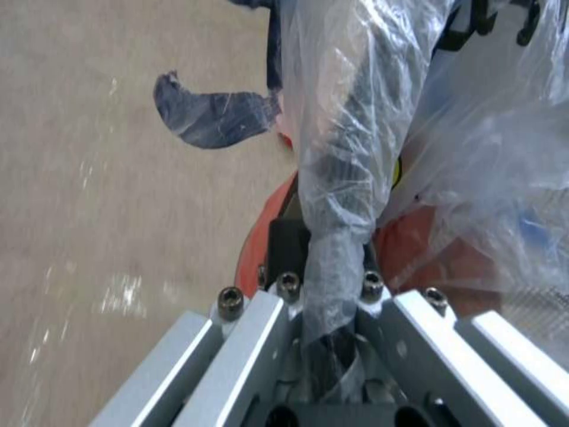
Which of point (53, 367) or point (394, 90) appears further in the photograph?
point (53, 367)

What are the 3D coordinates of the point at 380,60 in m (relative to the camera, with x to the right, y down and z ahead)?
(0.031, -0.037, 0.092)

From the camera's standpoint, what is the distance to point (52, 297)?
17.22 inches

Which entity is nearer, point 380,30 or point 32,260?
point 380,30

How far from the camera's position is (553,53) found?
144 mm

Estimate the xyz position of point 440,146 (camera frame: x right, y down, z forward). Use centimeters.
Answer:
(9.3, -3.0, 17.2)

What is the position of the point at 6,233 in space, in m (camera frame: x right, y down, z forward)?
(-0.436, 0.025, 0.450)

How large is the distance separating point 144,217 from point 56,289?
15.6 cm

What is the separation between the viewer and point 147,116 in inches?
24.87

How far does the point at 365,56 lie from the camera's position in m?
0.09

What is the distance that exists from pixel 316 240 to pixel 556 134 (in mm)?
159

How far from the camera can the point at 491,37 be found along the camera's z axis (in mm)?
141

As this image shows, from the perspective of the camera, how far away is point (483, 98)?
157 mm

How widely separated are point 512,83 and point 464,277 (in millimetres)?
101

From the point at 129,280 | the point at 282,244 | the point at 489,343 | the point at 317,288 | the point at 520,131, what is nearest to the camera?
the point at 489,343

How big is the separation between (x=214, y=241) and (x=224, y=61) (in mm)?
417

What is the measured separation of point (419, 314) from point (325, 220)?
35 millimetres

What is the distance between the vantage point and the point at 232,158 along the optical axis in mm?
668

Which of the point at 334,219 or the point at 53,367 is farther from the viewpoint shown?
the point at 53,367

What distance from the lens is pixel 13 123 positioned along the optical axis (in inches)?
20.51

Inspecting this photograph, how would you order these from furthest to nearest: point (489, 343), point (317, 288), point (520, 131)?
point (520, 131)
point (317, 288)
point (489, 343)

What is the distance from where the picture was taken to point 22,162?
0.50 meters

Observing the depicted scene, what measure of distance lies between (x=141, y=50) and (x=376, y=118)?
30.09 inches
